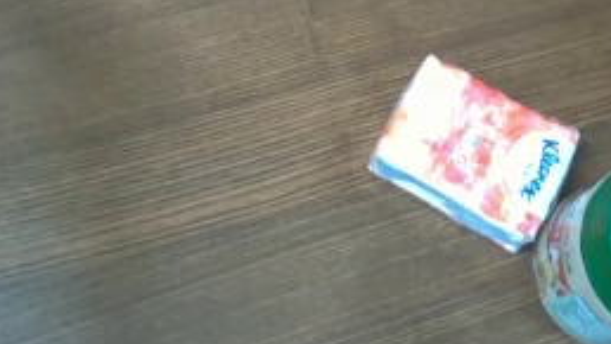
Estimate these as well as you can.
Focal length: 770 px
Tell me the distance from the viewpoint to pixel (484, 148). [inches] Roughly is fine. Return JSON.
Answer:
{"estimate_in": 12}
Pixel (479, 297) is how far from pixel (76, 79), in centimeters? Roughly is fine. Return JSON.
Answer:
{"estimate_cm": 20}
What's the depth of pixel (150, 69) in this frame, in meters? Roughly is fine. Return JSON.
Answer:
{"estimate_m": 0.35}
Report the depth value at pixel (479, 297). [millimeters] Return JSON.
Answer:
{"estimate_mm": 326}
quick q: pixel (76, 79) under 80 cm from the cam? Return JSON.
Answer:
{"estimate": true}
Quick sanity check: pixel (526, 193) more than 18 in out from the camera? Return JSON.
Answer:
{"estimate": false}
